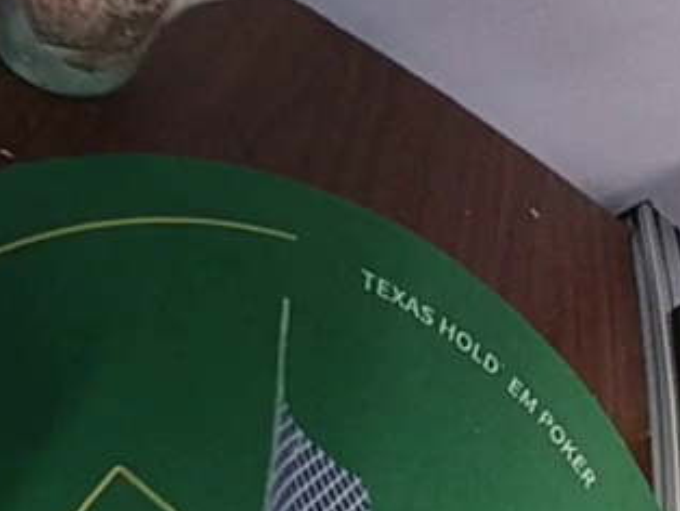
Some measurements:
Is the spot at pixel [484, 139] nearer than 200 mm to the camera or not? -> Nope.
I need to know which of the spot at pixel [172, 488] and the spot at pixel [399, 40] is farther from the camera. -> The spot at pixel [399, 40].
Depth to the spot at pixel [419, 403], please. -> 320 mm.
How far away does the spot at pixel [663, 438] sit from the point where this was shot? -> 419 mm.
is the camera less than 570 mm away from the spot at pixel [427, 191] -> Yep.
